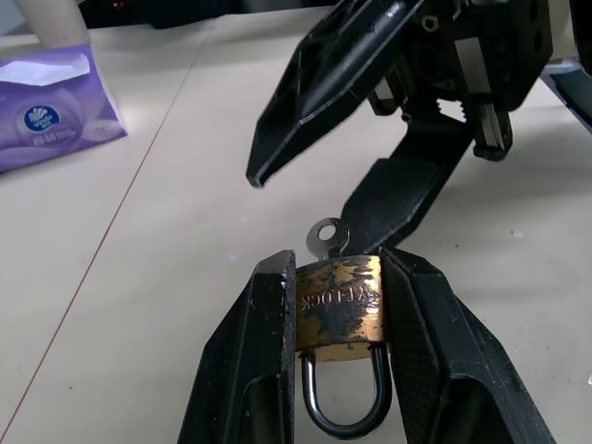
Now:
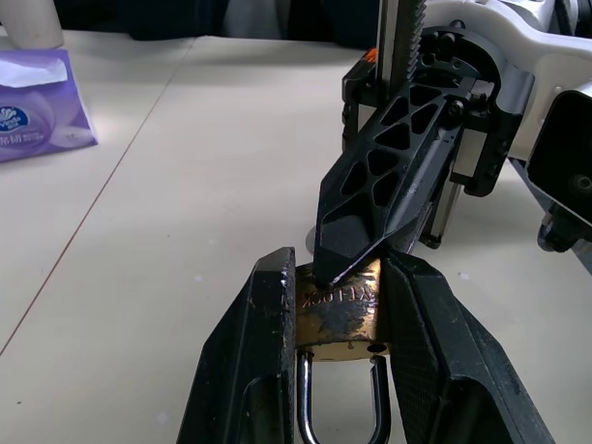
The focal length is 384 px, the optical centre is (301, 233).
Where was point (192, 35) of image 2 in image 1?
[212, 16]
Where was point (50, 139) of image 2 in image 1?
[82, 134]
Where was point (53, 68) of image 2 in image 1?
[77, 63]
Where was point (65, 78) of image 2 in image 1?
[88, 71]
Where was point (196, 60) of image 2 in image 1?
[217, 40]
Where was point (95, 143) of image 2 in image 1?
[124, 134]
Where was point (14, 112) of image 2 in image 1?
[45, 111]
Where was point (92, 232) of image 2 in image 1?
[127, 221]
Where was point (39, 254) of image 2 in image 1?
[79, 246]
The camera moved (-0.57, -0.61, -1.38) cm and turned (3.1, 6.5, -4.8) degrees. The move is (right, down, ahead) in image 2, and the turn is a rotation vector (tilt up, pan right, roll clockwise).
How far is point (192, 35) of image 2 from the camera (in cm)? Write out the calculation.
Match in image 1: (212, 16)
Lens distortion: small
Without the rotation = (212, 16) rotated by (-3.1, -6.5, 4.8) degrees = (186, 28)
Shift in y = 28 - 35 = -7 px, too small to triangulate
Depth by eye ~ 65.3 cm
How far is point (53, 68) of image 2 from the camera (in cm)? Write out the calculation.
Match in image 1: (77, 63)
Lens distortion: small
Without the rotation = (77, 63) rotated by (-3.1, -6.5, 4.8) degrees = (36, 55)
Shift in x = 36 - 53 = -17 px
Pixels from centre = 36 - 301 = -265 px
Depth = (focal length * move right - pixels from centre * move ahead) / shift = (384 * (-0.57) - (-265) * (-1.38)) / (-17) = (-218.88 - 365.7) / (-17) = -584.58 / (-17) = 34.4 cm
